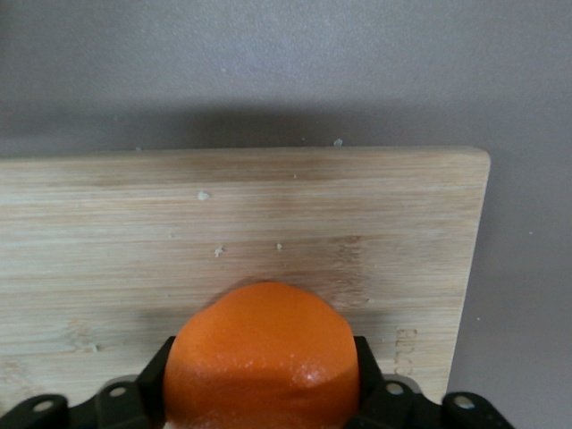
the depth at the orange at (264, 357)?
a: 211 mm
b: 396 mm
c: 112 mm
c
Which one is deeper in the image, the surface at (512, 347) or the surface at (525, 75)?
a: the surface at (512, 347)
b: the surface at (525, 75)
a
Guess how far the board at (269, 215) is from the lens.
a: 140 mm
b: 83 mm
a
How far does the camera sit from the surface at (382, 105)?
a: 141 mm
b: 251 mm
c: 803 mm
d: 449 mm
a
I need the actual distance from the board at (269, 215) to the orange at (264, 357), not the on-screen one.
a: 9 mm
b: 54 mm
c: 30 mm
d: 16 mm
b
Determine the distance from the surface at (512, 347) to the surface at (500, 240).
a: 125 mm
b: 69 mm
c: 415 mm
d: 228 mm
b
Looking at this photo, what's the depth of the surface at (124, 13)?
a: 125 mm
b: 16 mm
c: 62 mm
d: 31 mm
a
i need the depth for the surface at (500, 240)
a: 166 mm
b: 111 mm
a
